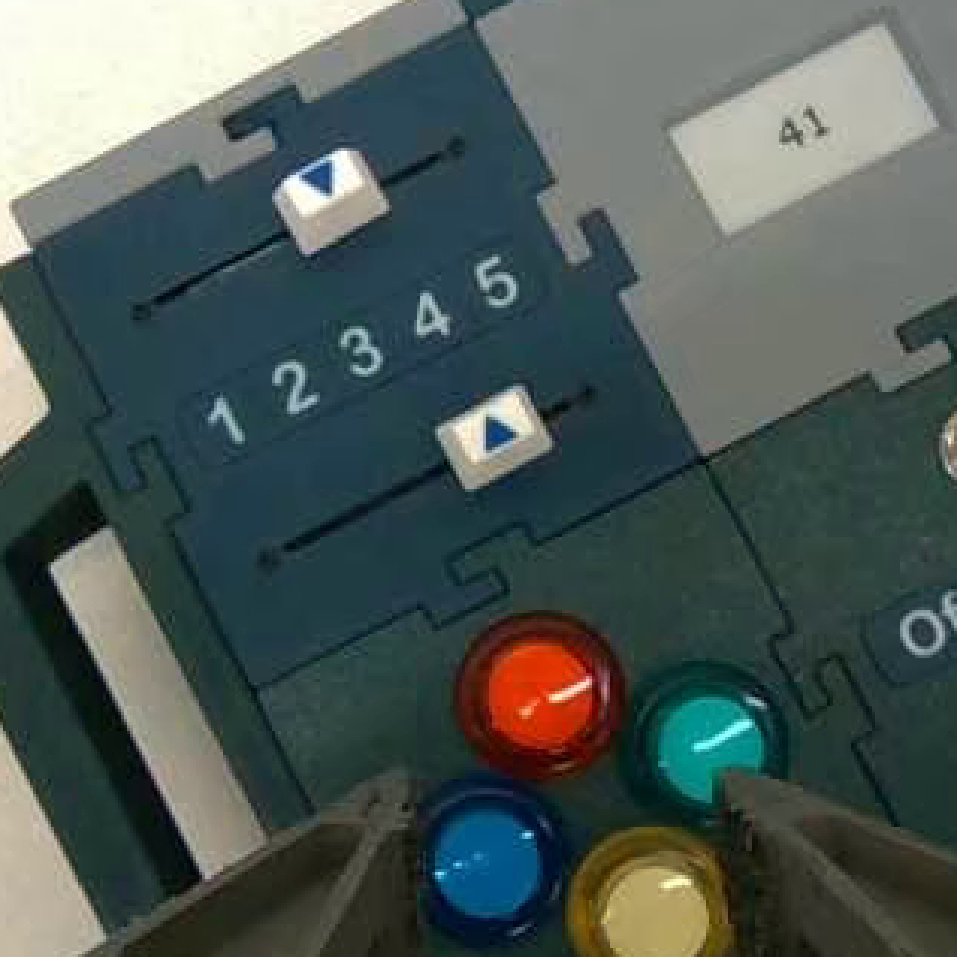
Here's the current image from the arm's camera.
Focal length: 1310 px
The blue button at (490, 870) lies at roughly 25 centimetres from the camera.
Edge to edge, the red button at (541, 698) spans 3 centimetres.
Tip to tip, the small display measures about 5 centimetres.
The direct distance between the yellow button at (650, 916) and the small display at (804, 134) works out to 16 centimetres.
